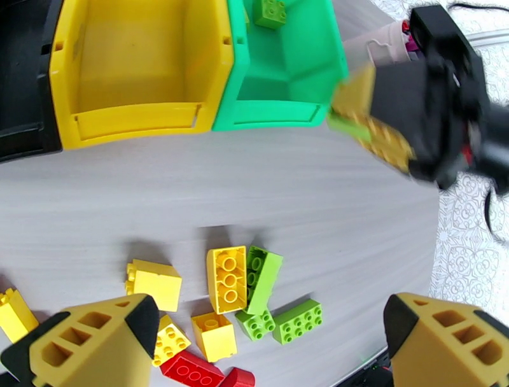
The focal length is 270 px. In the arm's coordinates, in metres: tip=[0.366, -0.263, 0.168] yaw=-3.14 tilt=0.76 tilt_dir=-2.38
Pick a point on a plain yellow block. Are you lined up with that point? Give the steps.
Plain yellow block: at (156, 280)
Going straight down, the gripper lands at: (162, 245)
Offset right in the picture ≈ -0.014 m
Offset up in the picture ≈ -0.022 m
Picture right, in the arm's axes = (cos(yaw), sin(yaw)) = (cos(-3.14), sin(-3.14)) = (-1.000, -0.002)
Picture up, in the arm's axes = (-sin(yaw), cos(yaw)) = (0.002, -1.000)
Move = offset right × picture right + offset up × picture up = -0.014 × (-1.000, -0.002) + (-0.022) × (0.002, -1.000) = (0.014, 0.022) m
New position = tip + move = (0.366, -0.263) + (0.014, 0.022) = (0.380, -0.241) m
Distance to move = √(0.014² + 0.022²) = 0.026 m
Lined up (within 0.02 m)? 0.026 ≥ 0.02, so no
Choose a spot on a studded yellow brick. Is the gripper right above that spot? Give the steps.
Studded yellow brick: at (172, 342)
Going straight down, the gripper lands at: (162, 245)
Offset right in the picture ≈ -0.003 m
Offset up in the picture ≈ -0.091 m
Picture right, in the arm's axes = (cos(yaw), sin(yaw)) = (cos(-3.14), sin(-3.14)) = (-1.000, -0.002)
Picture up, in the arm's axes = (-sin(yaw), cos(yaw)) = (0.002, -1.000)
Move = offset right × picture right + offset up × picture up = -0.003 × (-1.000, -0.002) + (-0.091) × (0.002, -1.000) = (0.003, 0.091) m
New position = tip + move = (0.366, -0.263) + (0.003, 0.091) = (0.369, -0.172) m
Distance to move = √(0.003² + 0.091²) = 0.091 m
Lined up (within 0.02 m)? 0.091 ≥ 0.02, so no
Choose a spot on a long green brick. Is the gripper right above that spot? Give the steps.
Long green brick: at (301, 319)
Going straight down, the gripper lands at: (162, 245)
Offset right in the picture ≈ 0.151 m
Offset up in the picture ≈ -0.102 m
Picture right, in the arm's axes = (cos(yaw), sin(yaw)) = (cos(-3.14), sin(-3.14)) = (-1.000, -0.002)
Picture up, in the arm's axes = (-sin(yaw), cos(yaw)) = (0.002, -1.000)
Move = offset right × picture right + offset up × picture up = 0.151 × (-1.000, -0.002) + (-0.102) × (0.002, -1.000) = (-0.151, 0.102) m
New position = tip + move = (0.366, -0.263) + (-0.151, 0.102) = (0.215, -0.161) m
Distance to move = √((-0.151)² + 0.102²) = 0.182 m
Lined up (within 0.02 m)? 0.182 ≥ 0.02, so no
